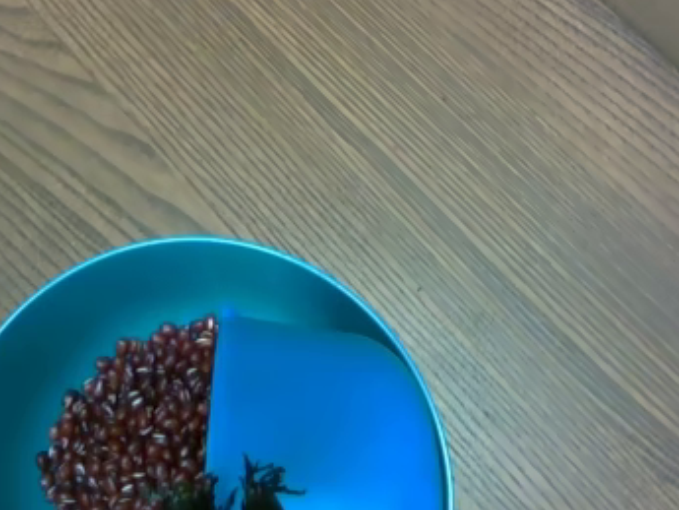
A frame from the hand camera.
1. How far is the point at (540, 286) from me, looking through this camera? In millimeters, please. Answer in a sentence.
It's 343 mm away.
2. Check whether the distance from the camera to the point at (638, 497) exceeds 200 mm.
yep
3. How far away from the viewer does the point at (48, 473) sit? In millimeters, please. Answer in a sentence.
Its depth is about 235 mm.
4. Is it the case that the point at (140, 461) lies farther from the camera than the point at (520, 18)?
nope
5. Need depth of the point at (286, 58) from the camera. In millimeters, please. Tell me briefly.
About 360 mm.
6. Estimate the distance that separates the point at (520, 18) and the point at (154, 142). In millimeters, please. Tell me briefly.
Roughly 219 mm in a straight line.
